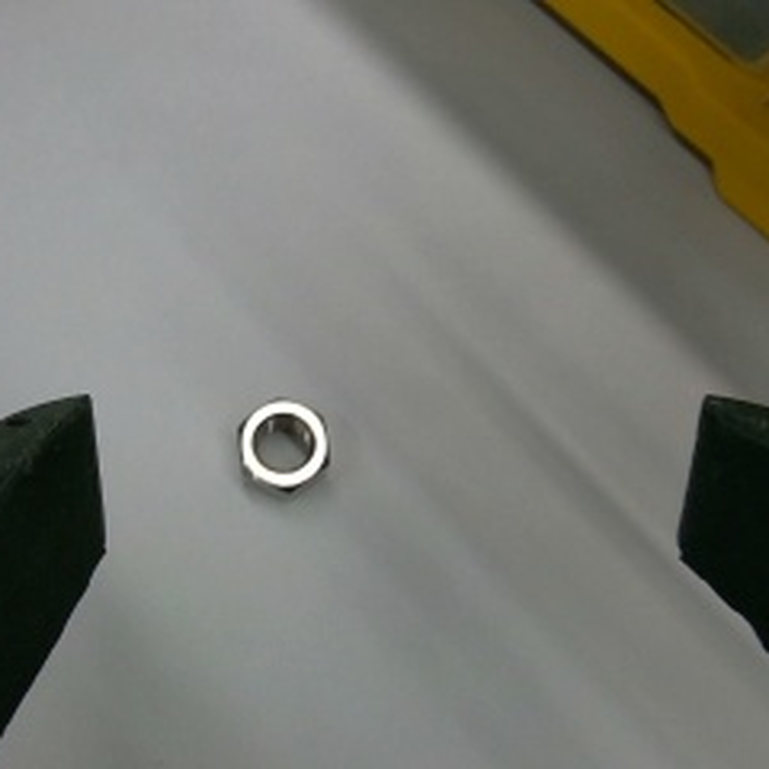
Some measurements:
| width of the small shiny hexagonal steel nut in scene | 0.021 metres |
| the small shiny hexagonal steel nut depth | 0.171 metres |
